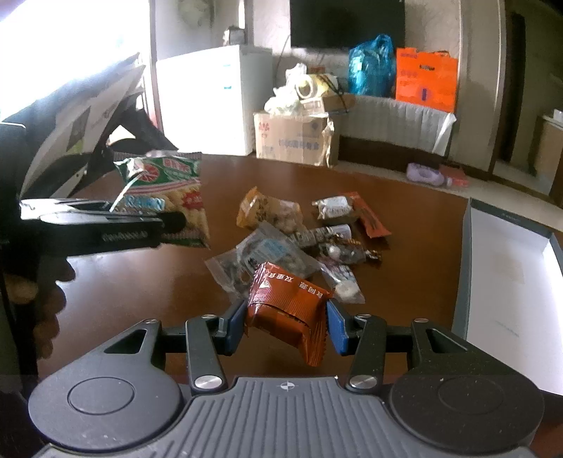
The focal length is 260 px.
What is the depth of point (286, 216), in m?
0.335
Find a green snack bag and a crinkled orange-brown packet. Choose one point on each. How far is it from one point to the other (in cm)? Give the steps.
Green snack bag: at (161, 180), depth ~ 23.8 cm
Crinkled orange-brown packet: at (286, 305), depth ~ 12.6 cm
Difference in the image plane ~ 15.6 cm
Depth difference = 23.8 - 12.6 = 11.2 cm
Straight-line distance = sqrt(difference in the image plane**2 + depth difference**2) = sqrt(15.6**2 + 11.2**2) = 19.2 cm
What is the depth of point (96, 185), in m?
0.544
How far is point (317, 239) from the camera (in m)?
0.305
